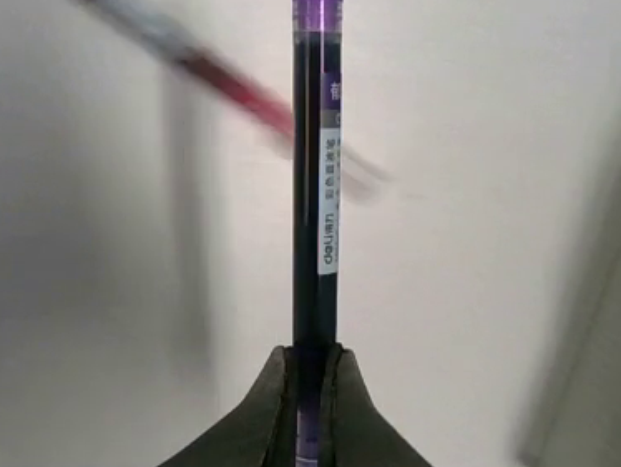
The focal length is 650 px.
the surface at <45, 47> camera depth - 22.1 cm
depth reading for the surface at <70, 185> - 23.1 cm
viewer distance to the surface at <122, 271> - 24.1 cm
distance from camera to the surface at <248, 122> - 24.0 cm
